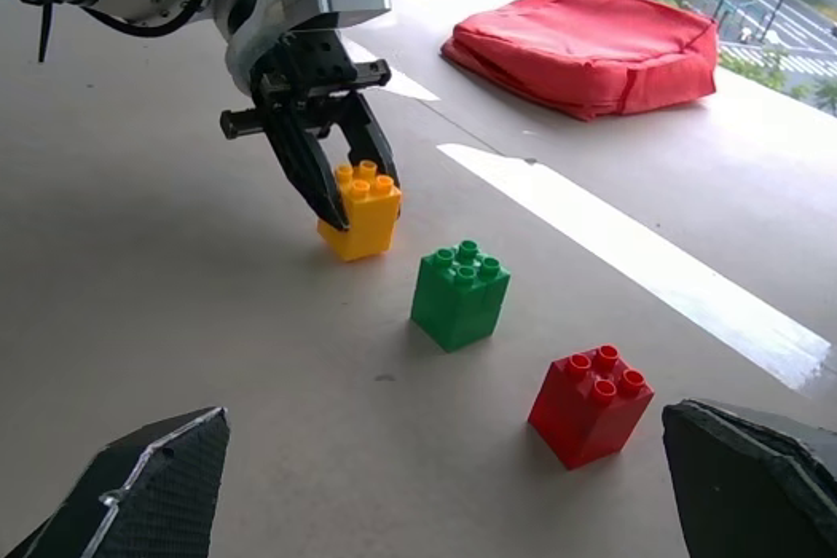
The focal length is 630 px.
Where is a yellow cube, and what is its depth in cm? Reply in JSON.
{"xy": [369, 195], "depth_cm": 31.5}
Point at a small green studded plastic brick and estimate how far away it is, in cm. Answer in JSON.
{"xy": [461, 282], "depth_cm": 27.3}
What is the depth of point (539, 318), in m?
0.318
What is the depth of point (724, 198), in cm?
44.3
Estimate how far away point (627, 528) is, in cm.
23.4
